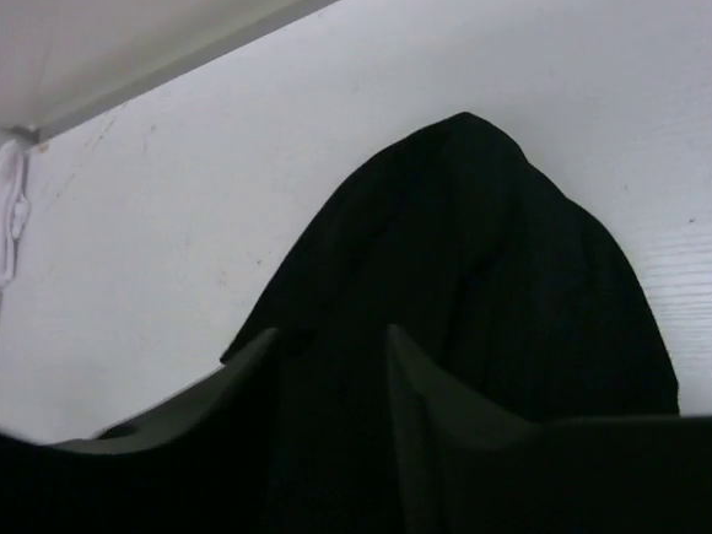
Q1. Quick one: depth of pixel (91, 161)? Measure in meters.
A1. Approx. 0.549 meters

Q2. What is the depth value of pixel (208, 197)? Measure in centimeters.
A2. Approx. 42.1 centimeters

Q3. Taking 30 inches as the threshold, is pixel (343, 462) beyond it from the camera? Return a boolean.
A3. False

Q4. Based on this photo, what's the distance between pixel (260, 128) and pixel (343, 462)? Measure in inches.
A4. Approx. 10.5 inches

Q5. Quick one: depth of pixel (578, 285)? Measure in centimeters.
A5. Approx. 23.8 centimeters

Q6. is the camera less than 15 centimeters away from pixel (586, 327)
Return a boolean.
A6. False

